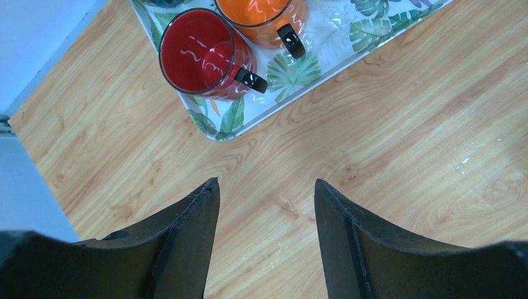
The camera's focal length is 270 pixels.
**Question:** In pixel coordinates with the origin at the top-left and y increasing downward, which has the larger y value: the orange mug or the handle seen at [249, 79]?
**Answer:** The handle

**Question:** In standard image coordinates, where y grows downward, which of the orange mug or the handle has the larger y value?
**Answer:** The handle

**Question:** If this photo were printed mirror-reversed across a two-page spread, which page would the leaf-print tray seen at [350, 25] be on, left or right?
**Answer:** Left

